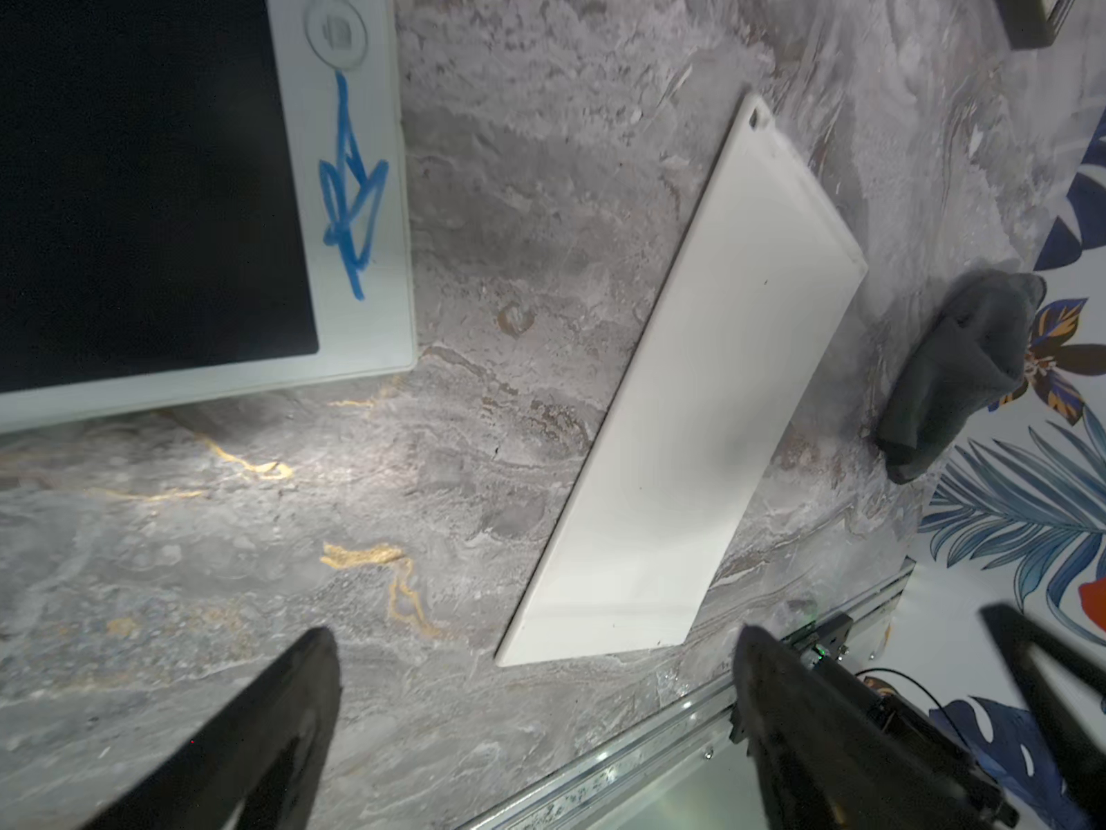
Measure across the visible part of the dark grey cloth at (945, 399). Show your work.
Actual size ~ 22.1 cm
Edges: (892, 480), (1029, 273)
Size in pixels = sqrt((1029 - 892)**2 + (480 - 273)**2) = 248 px
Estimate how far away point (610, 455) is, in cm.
20.9
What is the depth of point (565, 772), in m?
0.283
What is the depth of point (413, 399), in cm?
14.9
